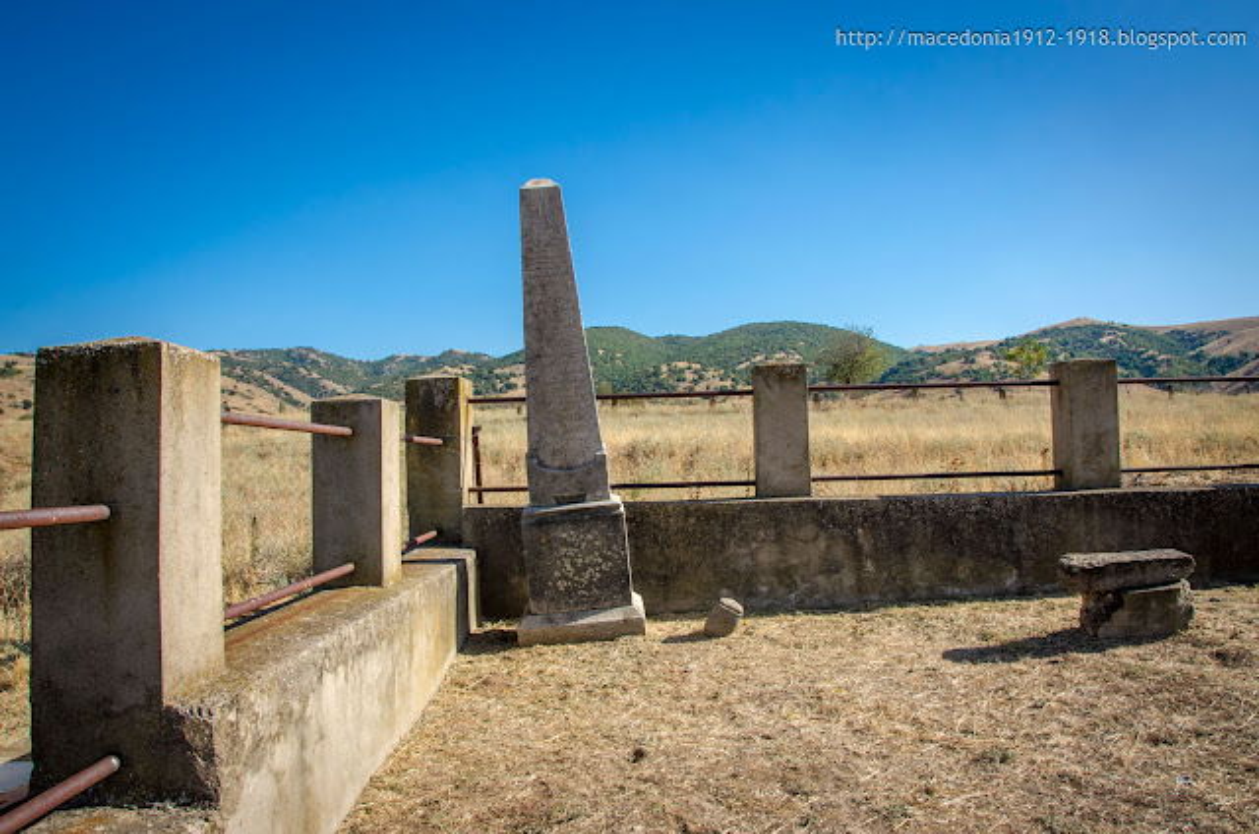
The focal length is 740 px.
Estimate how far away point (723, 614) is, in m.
5.51
